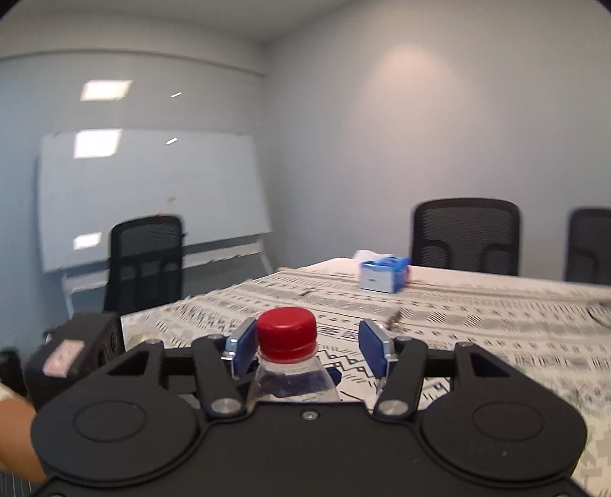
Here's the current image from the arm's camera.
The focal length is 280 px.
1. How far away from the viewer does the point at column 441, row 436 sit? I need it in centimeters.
4
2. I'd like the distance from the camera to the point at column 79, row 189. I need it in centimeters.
127
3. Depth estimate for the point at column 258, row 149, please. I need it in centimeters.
234
